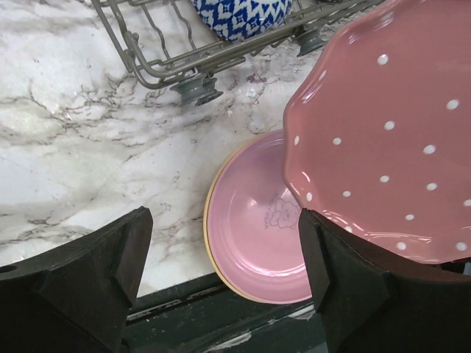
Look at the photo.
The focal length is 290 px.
- is the claw on the left of the pink plate located at (252,235)? Answer in JSON.
- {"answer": true}
- in the photo, does the blue-and-white patterned bowl located at (236,20) have to go down or up to get to the pink plate located at (252,235)? Answer in JSON.
- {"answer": "down"}
- Would moving the gripper ahead by 7.1 inches carry its fingertips past the pink plate located at (252,235)? Answer in JSON.
- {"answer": true}
